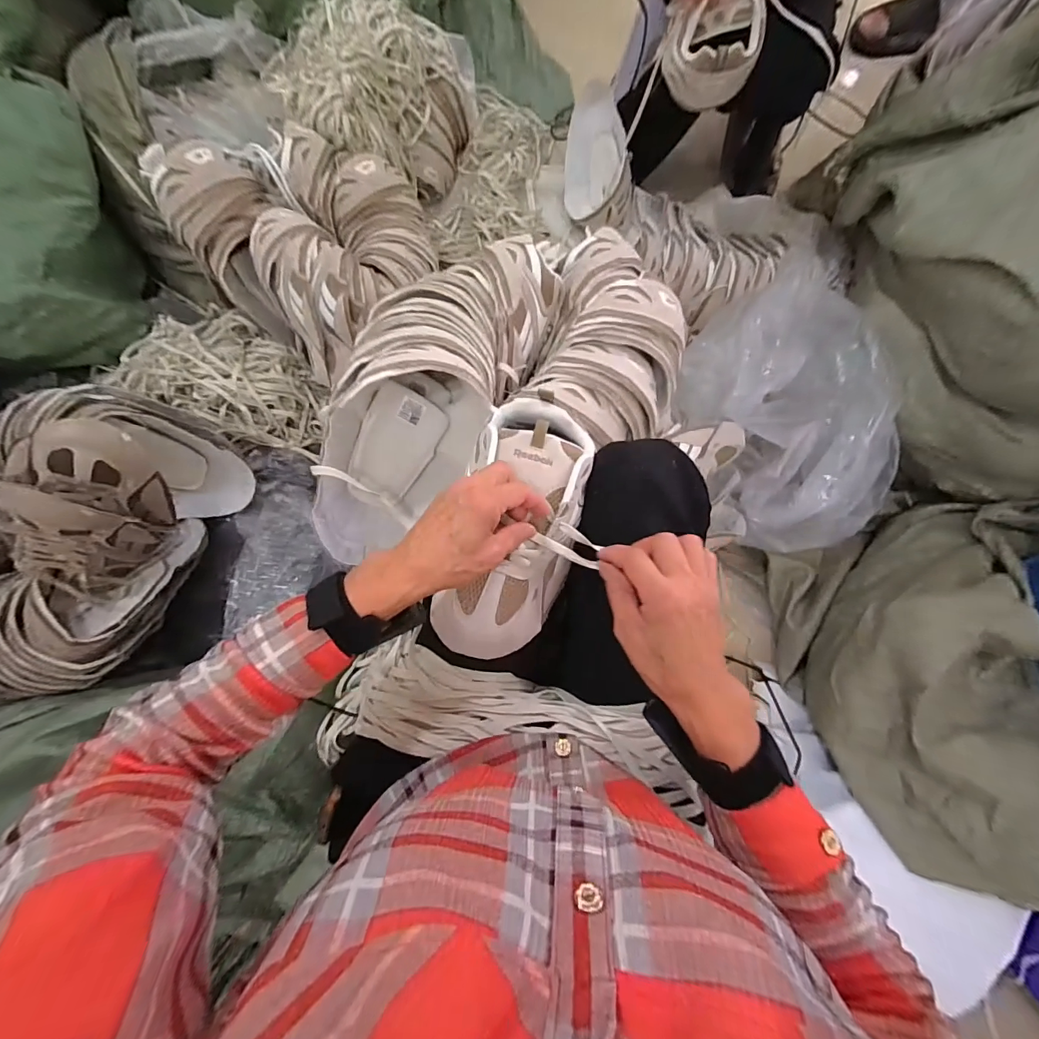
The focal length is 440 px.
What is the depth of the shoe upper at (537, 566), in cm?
39.3
